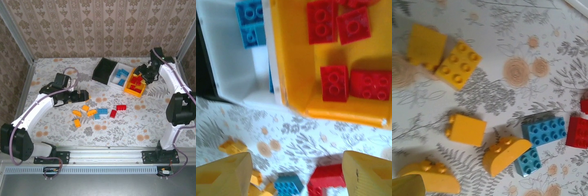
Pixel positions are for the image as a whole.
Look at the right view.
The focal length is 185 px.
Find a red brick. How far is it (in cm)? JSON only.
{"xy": [579, 132], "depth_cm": 28.9}
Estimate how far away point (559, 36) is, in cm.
29.3
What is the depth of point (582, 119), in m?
0.29
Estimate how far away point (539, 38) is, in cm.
27.6
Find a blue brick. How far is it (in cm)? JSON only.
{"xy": [544, 131], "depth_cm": 25.6}
